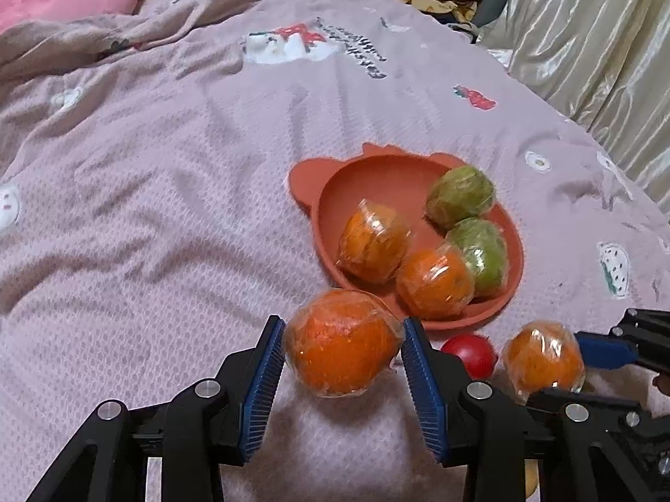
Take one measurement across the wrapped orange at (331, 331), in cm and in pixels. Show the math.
True size ≈ 3.3 cm
Edge pixels: (305, 305), (376, 376)
Size in the image = √((376 - 305)² + (376 - 305)²) = 100 px
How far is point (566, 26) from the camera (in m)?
0.992
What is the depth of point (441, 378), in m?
0.084
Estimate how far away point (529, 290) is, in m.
0.214
